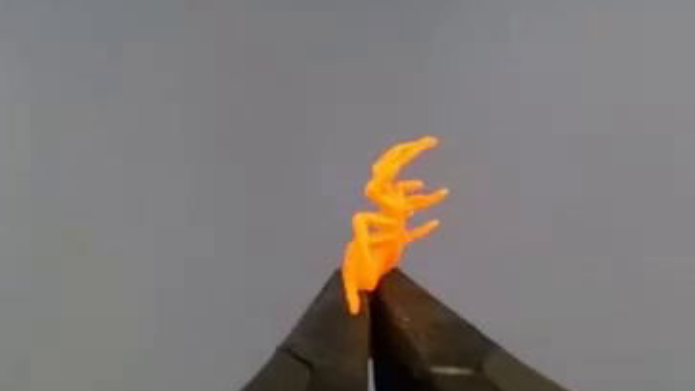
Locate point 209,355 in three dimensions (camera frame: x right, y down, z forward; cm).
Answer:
(-3.3, 3.9, 14.8)

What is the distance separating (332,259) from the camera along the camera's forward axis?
0.517ft

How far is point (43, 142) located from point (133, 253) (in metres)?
0.04

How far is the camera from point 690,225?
0.16 meters

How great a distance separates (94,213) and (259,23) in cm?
7.3

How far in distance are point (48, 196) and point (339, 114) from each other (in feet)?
0.27

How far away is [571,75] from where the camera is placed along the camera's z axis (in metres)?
0.18

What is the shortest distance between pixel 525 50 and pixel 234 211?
0.09 metres

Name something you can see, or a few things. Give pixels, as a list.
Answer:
- featherweight orange spider (391,213)

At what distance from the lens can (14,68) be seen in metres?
0.18

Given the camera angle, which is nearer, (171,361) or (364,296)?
(364,296)

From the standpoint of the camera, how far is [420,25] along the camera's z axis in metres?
0.18

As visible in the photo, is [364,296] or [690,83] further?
[690,83]

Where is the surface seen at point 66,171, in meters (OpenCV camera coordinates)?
(-0.077, -0.007, 0.165)

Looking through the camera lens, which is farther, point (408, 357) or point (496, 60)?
point (496, 60)

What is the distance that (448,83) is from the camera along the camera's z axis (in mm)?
177

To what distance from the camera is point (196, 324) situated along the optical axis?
5.93 inches

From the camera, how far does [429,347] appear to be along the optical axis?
0.248 ft
